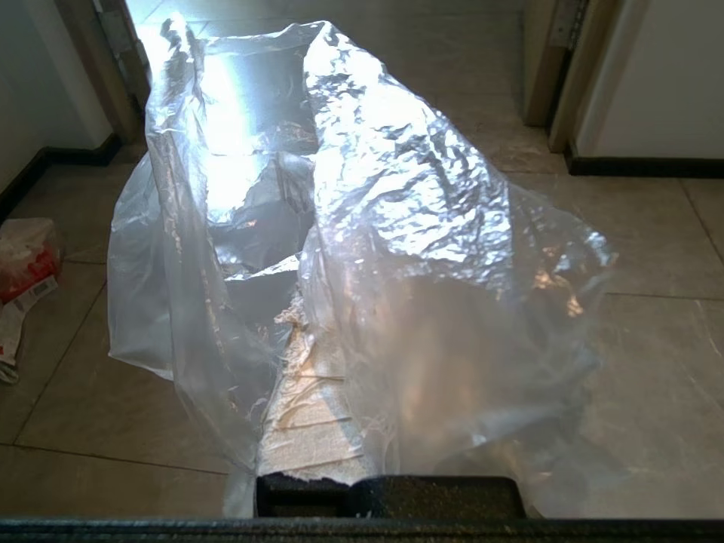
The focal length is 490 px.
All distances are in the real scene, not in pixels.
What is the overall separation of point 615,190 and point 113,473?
1.163 metres

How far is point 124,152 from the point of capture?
132.0 cm

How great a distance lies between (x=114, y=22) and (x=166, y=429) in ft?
3.432

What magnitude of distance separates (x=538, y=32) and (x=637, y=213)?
550 millimetres

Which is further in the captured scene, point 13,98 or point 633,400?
point 13,98

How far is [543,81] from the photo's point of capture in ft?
4.103

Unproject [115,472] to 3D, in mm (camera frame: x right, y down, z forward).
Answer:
(-385, 313, 721)

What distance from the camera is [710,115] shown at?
1.072 m

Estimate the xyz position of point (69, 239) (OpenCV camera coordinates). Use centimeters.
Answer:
(-68.9, -7.5, 108.1)

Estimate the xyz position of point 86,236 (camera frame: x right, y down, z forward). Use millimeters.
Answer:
(-650, -83, 1089)

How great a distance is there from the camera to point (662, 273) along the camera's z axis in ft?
3.222

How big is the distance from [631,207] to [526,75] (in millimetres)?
518

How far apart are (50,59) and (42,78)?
64 mm

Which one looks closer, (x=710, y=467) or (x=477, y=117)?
(x=710, y=467)

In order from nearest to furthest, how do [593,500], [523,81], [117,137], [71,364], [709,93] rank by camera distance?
[593,500]
[71,364]
[709,93]
[117,137]
[523,81]

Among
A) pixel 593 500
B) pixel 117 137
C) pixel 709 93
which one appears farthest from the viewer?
pixel 117 137

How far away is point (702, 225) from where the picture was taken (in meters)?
1.072

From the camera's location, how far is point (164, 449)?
29.45 inches

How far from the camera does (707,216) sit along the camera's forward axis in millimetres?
1090

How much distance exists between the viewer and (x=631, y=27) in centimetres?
96.6

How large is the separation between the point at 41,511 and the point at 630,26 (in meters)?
1.318

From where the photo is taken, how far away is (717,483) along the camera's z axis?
0.718 metres

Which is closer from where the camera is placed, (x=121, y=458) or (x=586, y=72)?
(x=121, y=458)
